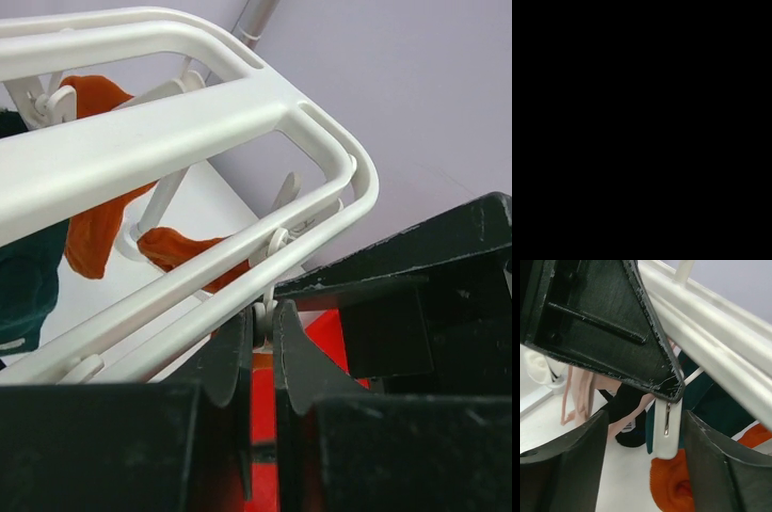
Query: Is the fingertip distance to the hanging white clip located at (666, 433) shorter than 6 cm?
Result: Yes.
